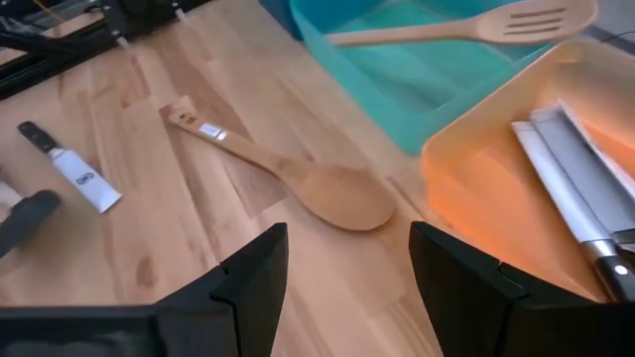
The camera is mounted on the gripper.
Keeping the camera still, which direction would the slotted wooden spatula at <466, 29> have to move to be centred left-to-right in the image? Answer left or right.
left

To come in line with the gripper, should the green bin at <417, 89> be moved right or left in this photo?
left

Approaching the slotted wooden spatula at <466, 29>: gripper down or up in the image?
up

